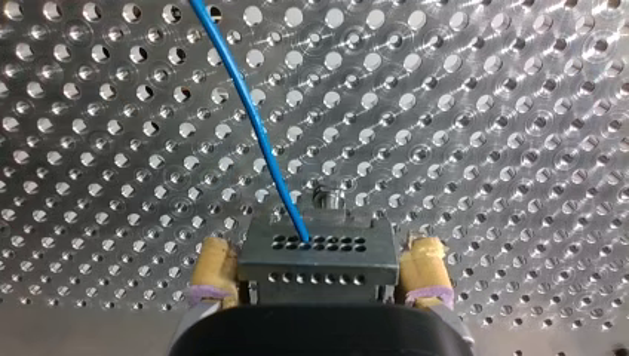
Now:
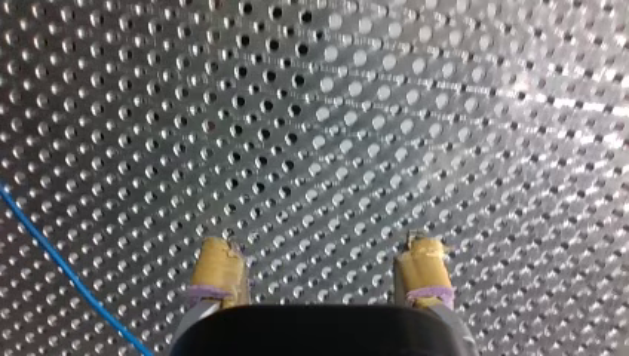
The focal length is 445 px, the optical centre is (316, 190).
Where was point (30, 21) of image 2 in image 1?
out of view
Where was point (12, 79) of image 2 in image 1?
out of view
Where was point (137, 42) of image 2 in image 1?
out of view
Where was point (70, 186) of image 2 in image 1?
out of view
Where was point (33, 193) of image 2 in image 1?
out of view
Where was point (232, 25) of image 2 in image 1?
out of view
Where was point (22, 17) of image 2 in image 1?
out of view
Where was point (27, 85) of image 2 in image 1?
out of view
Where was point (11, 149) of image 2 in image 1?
out of view
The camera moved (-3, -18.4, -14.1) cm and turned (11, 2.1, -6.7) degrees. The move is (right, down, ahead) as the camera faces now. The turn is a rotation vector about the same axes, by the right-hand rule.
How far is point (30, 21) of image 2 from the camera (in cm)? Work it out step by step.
Same point in image 1: out of view, so can't triangulate
Depth ~ 30.6 cm
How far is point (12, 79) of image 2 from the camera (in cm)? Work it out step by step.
Same point in image 1: out of view, so can't triangulate
Depth ~ 31.8 cm
